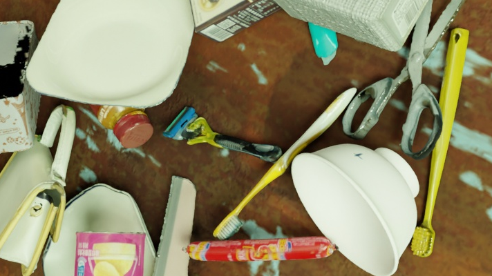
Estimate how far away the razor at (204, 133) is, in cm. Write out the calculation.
Opposite edges: (172, 120), (282, 154)
Physical size across the line of sight ~ 11.6 cm
Size in pixels = sqrt((282 - 172)**2 + (154 - 120)**2) = 115 px
Focal length ~ 630 px
Depth = focal length * physical size / size in pixels = 630 * 11.6 / 115 = 63.5 cm
